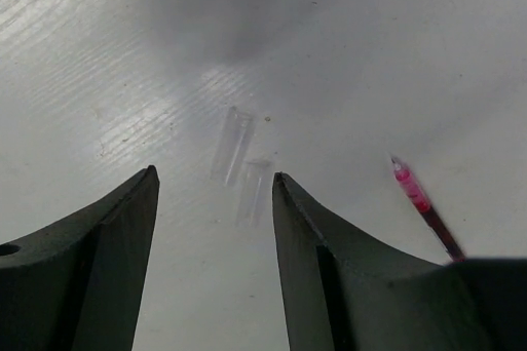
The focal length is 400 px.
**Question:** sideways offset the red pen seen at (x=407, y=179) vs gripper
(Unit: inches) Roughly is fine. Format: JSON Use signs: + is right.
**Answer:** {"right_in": 4}

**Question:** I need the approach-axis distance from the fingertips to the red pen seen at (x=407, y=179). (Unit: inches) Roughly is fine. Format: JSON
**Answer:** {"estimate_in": 2}

